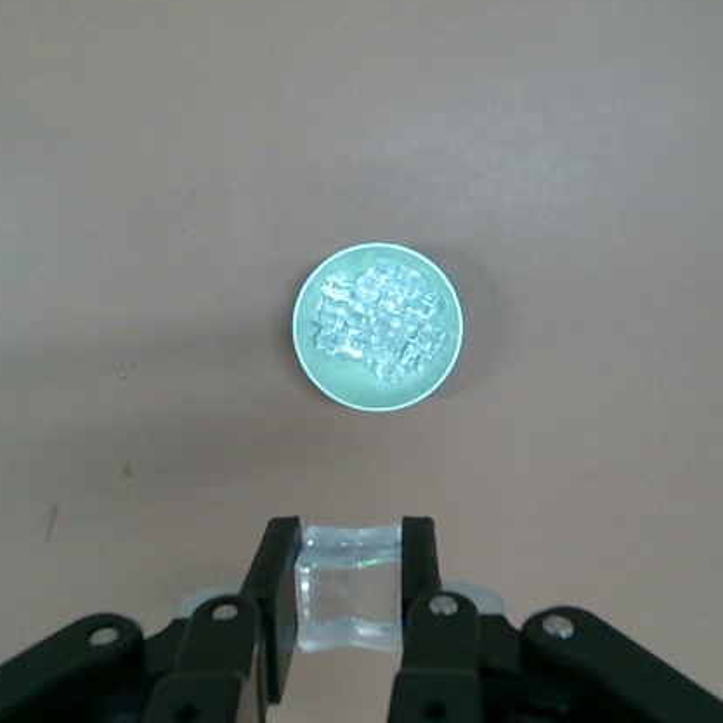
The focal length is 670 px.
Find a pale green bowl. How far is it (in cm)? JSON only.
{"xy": [345, 380], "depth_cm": 55.7}
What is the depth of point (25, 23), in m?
0.55
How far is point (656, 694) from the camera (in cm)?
9.2
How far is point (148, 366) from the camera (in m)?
0.58
